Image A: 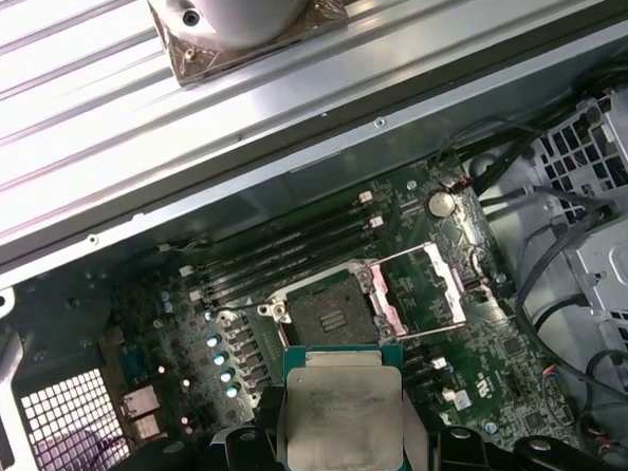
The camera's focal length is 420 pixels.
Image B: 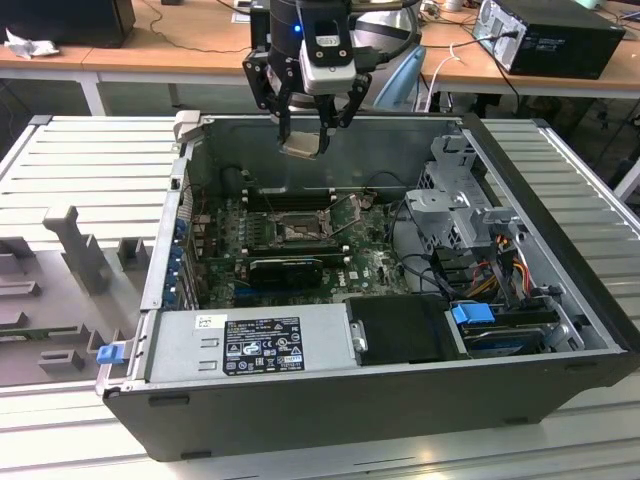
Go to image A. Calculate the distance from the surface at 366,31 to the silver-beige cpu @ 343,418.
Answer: 13.0 in or so.
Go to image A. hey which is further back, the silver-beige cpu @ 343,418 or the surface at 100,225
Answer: The surface at 100,225 lies farther out.
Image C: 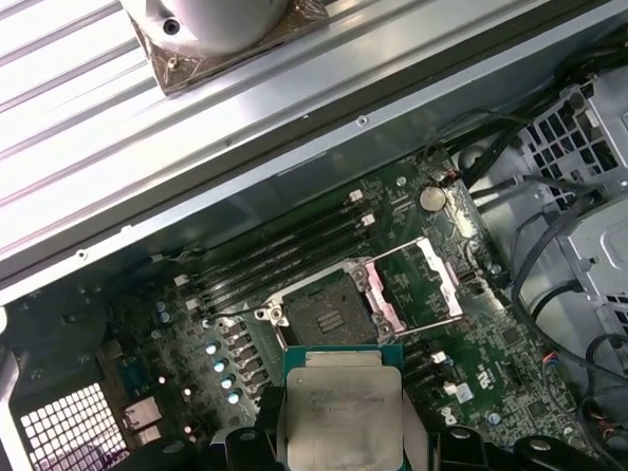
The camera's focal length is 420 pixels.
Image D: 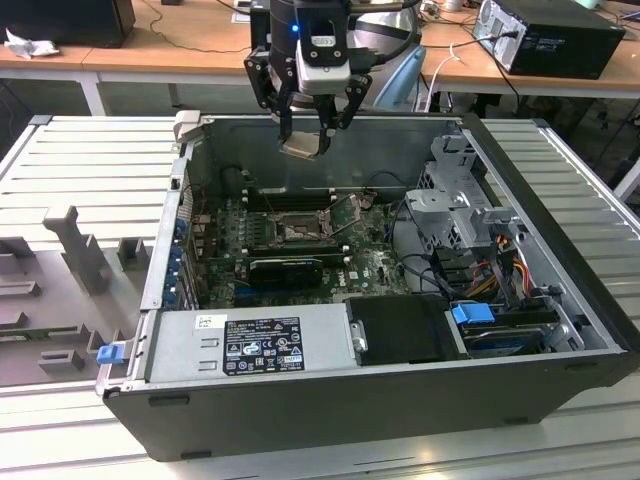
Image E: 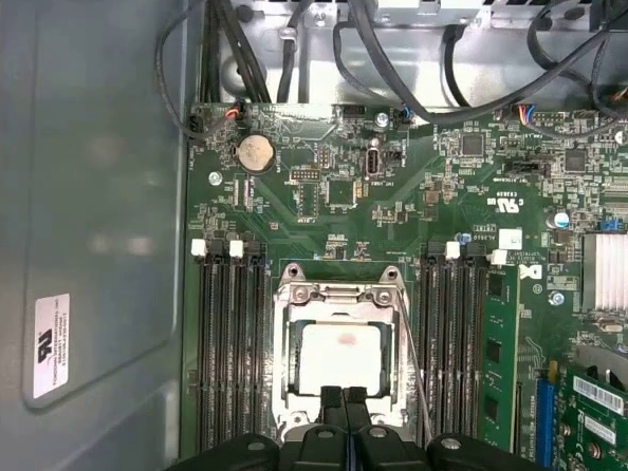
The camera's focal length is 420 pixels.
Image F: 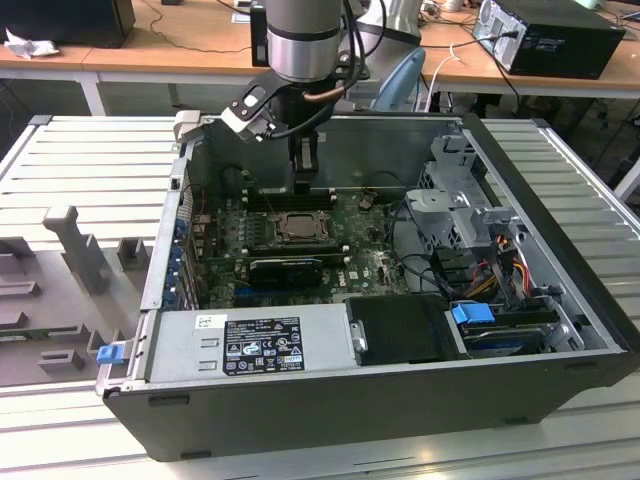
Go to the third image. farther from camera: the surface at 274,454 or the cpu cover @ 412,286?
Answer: the cpu cover @ 412,286
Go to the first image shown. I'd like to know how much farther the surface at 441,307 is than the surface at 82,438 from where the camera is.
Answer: 2.9 in farther.
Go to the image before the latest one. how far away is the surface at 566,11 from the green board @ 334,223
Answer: 7.4 in or so.
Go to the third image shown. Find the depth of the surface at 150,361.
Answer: 12.9 in from the camera.
